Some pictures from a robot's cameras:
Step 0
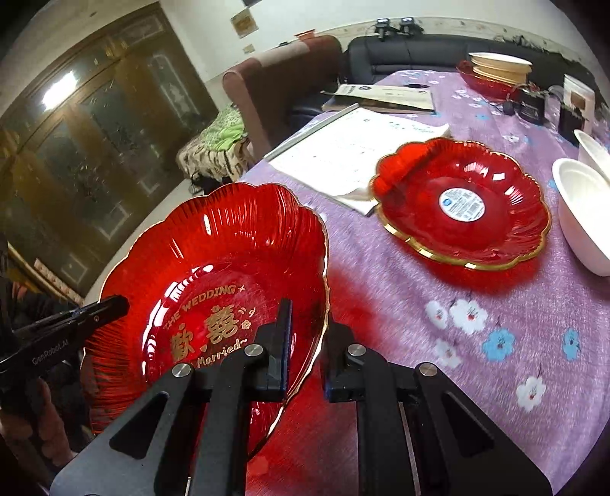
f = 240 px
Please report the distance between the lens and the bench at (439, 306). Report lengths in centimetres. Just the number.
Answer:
12.7
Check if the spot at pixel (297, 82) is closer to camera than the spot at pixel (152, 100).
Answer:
yes
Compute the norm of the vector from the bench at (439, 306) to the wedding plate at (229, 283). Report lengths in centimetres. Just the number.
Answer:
14.7
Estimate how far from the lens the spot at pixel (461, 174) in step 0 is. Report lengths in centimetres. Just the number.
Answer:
18.4
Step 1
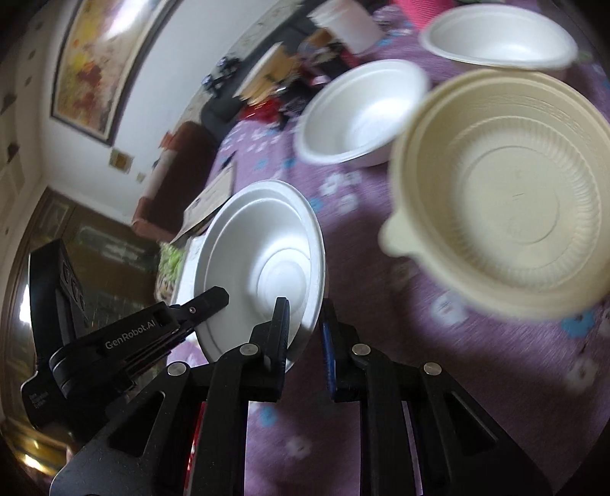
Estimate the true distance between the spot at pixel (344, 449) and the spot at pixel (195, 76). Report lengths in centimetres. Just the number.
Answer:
194.0
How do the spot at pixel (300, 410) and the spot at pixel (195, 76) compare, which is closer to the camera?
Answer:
spot at pixel (300, 410)
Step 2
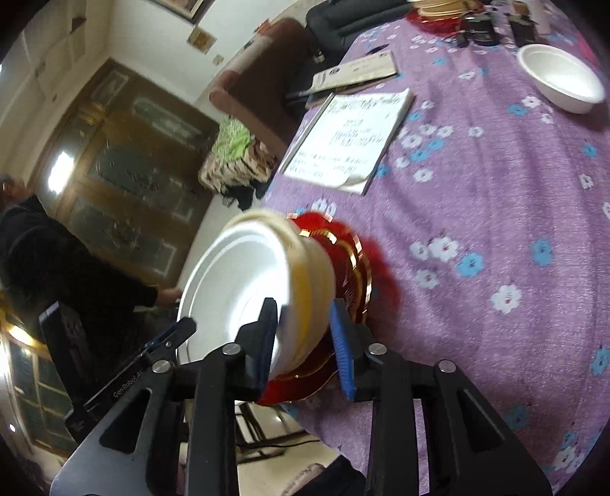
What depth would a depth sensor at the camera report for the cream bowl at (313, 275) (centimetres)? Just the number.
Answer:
14.7
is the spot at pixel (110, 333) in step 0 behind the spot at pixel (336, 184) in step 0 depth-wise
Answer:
no
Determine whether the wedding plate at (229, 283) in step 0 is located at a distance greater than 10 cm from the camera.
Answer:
yes
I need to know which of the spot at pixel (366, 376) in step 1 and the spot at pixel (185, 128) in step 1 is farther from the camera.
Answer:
spot at pixel (185, 128) in step 1
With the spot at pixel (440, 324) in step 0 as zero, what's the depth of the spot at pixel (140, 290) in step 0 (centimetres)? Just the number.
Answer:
5.1
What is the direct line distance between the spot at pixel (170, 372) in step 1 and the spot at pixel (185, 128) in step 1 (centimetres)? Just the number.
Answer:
192.2
